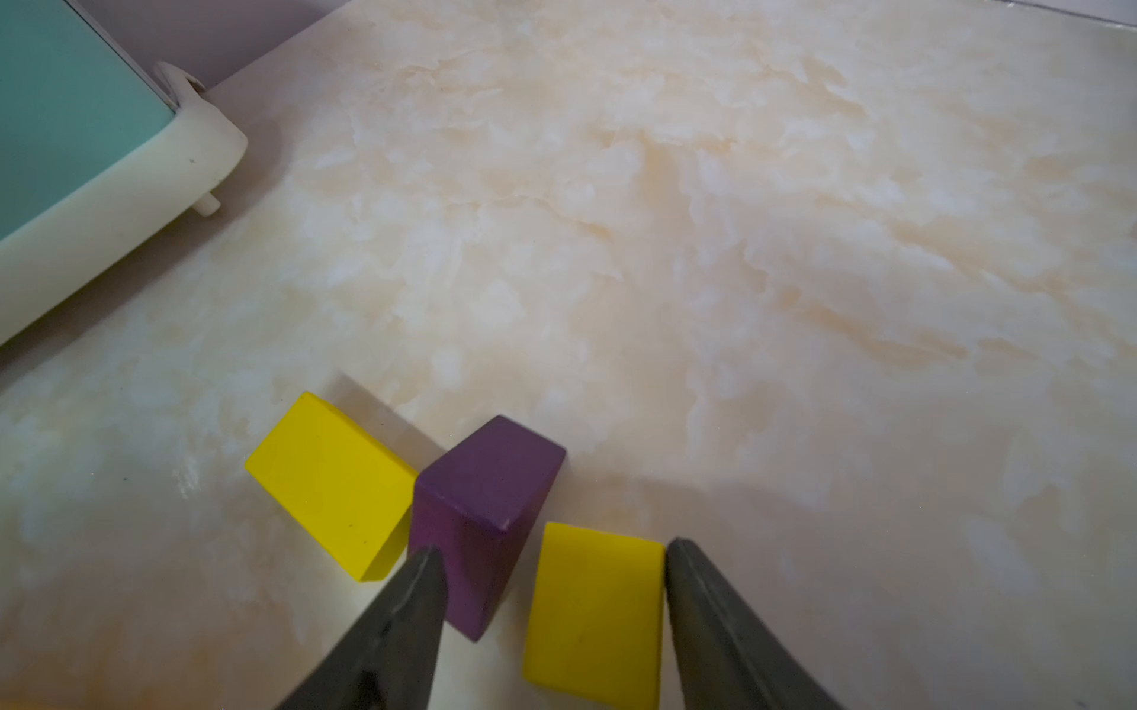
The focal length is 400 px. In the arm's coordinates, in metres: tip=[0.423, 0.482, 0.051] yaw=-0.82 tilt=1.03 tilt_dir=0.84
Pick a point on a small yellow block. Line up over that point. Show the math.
Small yellow block: at (594, 609)
Where the gripper would land: (556, 568)
Offset right in the picture ≈ 0.008 m
Offset up in the picture ≈ -0.008 m
Picture right, in the arm's axes = (cos(yaw), sin(yaw)) = (cos(-0.82), sin(-0.82)) = (0.682, -0.731)
Picture up, in the arm's axes = (-sin(yaw), cos(yaw)) = (0.731, 0.682)
Move = offset right · picture right + offset up · picture up = 0.008 · (0.682, -0.731) + (-0.008) · (0.731, 0.682) = (0.000, -0.011) m
New position = tip + move = (0.423, 0.482) + (0.000, -0.011) = (0.423, 0.471) m
Length of the move = √(0.000² + (-0.011)²) = 0.011 m
Lined up already (within 0.02 m)? 0.011 < 0.02, so yes
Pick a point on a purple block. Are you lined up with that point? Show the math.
Purple block: at (486, 503)
Where the gripper would land: (556, 568)
Offset right in the picture ≈ -0.019 m
Offset up in the picture ≈ 0.015 m
Picture right, in the arm's axes = (cos(yaw), sin(yaw)) = (cos(-0.82), sin(-0.82)) = (0.682, -0.731)
Picture up, in the arm's axes = (-sin(yaw), cos(yaw)) = (0.731, 0.682)
Move = offset right · picture right + offset up · picture up = -0.019 · (0.682, -0.731) + 0.015 · (0.731, 0.682) = (-0.002, 0.024) m
New position = tip + move = (0.423, 0.482) + (-0.002, 0.024) = (0.421, 0.506) m
Length of the move = √((-0.002)² + 0.024²) = 0.024 m
Lined up (within 0.02 m)? 0.024 ≥ 0.02, so no
